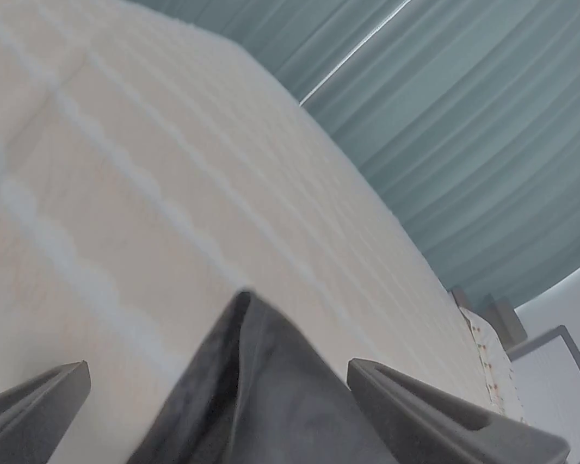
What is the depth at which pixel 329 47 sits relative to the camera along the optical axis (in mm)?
1163

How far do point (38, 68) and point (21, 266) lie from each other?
0.542 ft

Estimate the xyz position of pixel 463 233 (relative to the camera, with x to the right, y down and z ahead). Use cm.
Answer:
(91.4, 0.6, 141.9)

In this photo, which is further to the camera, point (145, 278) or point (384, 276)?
point (384, 276)

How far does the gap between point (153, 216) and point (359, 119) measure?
1.31 meters

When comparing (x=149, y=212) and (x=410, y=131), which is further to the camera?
(x=410, y=131)

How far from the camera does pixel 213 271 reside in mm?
168

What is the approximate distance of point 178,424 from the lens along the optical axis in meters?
0.10

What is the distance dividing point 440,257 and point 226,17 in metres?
1.66

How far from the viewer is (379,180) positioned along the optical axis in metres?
1.39

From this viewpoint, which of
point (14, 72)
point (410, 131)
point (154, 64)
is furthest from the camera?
point (410, 131)

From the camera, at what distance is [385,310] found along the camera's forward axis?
382 millimetres

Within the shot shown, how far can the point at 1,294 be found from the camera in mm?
67

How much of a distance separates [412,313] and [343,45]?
116.8 centimetres

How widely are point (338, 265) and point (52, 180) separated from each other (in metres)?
0.29

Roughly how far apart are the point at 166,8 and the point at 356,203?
1479 mm

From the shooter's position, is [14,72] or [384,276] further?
[384,276]

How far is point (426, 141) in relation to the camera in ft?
4.16

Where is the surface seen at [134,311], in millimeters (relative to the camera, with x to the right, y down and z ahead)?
(-69, 37, 111)

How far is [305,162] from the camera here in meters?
0.50

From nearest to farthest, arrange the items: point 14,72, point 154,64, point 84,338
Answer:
1. point 84,338
2. point 14,72
3. point 154,64

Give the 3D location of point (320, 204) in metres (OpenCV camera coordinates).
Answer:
(0.045, -0.039, 0.414)

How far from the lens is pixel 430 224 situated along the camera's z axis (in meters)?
1.44
